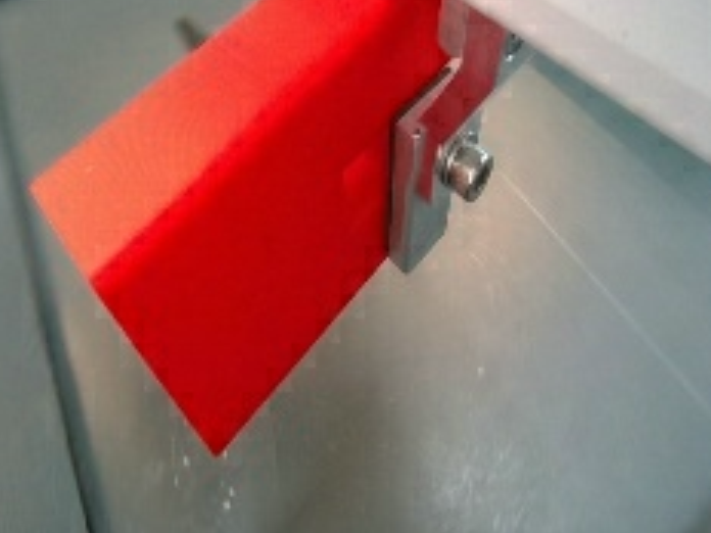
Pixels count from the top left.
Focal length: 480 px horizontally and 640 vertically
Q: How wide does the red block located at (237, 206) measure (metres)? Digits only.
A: 0.087
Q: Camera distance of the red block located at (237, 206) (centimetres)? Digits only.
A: 9.3
